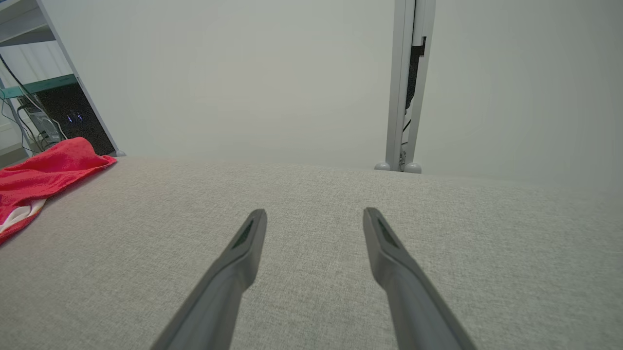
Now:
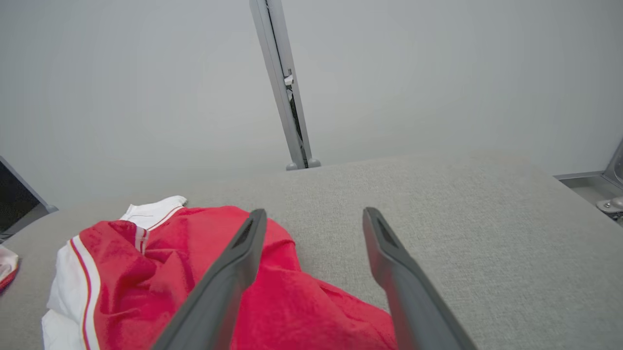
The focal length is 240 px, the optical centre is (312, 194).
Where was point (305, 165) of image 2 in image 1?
[400, 168]
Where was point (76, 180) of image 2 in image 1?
[149, 131]
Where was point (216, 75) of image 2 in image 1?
[324, 31]
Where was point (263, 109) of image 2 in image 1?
[370, 86]
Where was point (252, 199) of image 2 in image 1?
[356, 204]
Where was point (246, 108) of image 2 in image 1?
[349, 81]
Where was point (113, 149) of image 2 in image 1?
[190, 106]
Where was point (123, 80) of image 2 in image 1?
[217, 26]
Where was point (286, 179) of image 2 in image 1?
[409, 184]
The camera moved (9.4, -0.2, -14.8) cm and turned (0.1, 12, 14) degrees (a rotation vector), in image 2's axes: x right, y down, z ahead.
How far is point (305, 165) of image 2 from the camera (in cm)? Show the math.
In image 1: (400, 168)
Lens distortion: small
Without the rotation = (400, 168) rotated by (-0.1, -12, -14) degrees = (339, 156)
Shift in x = 339 - 305 = 34 px
Pixels from centre = 339 - 312 = 27 px
Depth = (focal length * move right - pixels from centre * move ahead) / shift = (240 * 9.4 - 27 * (-14.8)) / 34 = (2256 - (-399.6)) / 34 = 2655.6 / 34 = 78.1 cm
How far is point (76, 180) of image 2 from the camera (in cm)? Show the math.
In image 1: (149, 131)
Lens distortion: too large to triangulate
Depth by eye ≈ 80.0 cm
